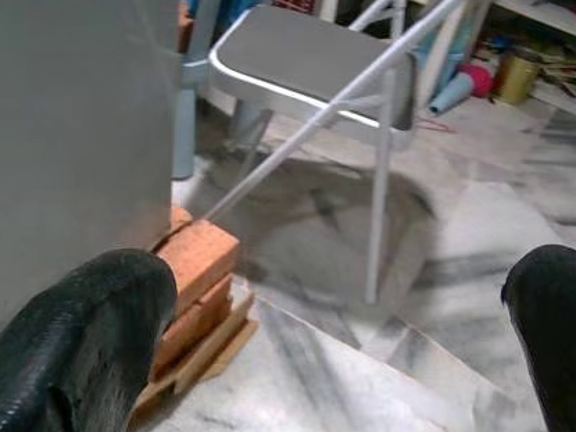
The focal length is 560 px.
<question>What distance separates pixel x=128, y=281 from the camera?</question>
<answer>Approx. 8.4 cm.</answer>
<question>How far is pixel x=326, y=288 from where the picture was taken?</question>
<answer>Approx. 115.4 cm.</answer>
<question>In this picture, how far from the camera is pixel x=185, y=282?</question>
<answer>Approx. 83.9 cm.</answer>
